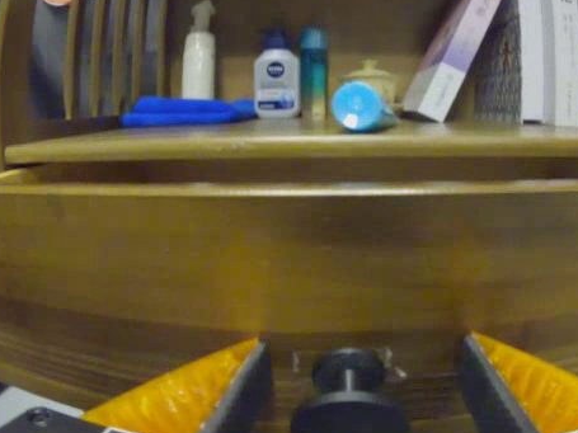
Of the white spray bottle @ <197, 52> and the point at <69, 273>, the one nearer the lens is the point at <69, 273>.
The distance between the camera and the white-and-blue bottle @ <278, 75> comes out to 51 cm.
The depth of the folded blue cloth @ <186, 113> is 43 cm.
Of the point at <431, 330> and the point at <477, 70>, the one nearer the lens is the point at <431, 330>.
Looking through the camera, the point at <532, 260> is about 13 cm away.
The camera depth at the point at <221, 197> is 13 cm.
